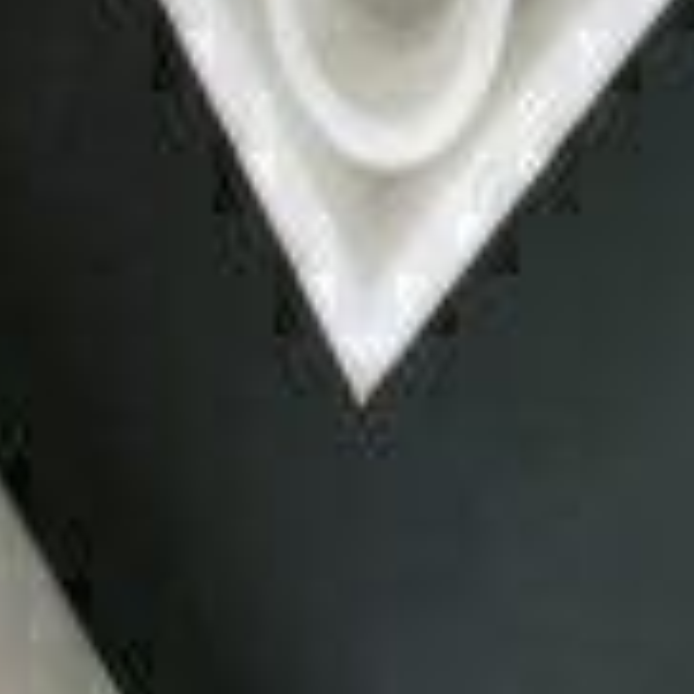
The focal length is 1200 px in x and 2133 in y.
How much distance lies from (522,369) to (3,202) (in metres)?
0.08

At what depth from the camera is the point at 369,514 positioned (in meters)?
0.20

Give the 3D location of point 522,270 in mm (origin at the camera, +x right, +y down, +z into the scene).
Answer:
(28, -7, 189)

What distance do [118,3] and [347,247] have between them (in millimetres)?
41

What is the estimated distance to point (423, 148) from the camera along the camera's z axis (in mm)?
175

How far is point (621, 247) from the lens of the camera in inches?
7.35

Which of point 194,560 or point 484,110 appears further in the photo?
point 194,560

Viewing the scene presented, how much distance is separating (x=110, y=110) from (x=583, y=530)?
0.274 feet

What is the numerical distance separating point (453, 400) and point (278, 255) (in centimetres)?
3.1

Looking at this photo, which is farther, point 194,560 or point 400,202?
point 194,560

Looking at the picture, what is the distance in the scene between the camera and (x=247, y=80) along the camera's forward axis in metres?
0.17

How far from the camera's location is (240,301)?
0.19m

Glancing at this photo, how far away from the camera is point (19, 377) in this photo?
0.20 metres

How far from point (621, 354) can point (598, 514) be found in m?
0.02

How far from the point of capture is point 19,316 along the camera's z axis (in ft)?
0.65

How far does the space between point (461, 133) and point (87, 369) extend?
6.4cm

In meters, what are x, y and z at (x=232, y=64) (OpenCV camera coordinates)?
(-0.015, -0.022, 0.167)

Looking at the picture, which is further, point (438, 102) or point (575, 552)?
point (575, 552)

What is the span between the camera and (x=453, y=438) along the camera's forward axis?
196 millimetres

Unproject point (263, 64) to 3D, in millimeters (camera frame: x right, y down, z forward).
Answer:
(-12, -22, 171)

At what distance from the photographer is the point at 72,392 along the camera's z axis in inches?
7.86
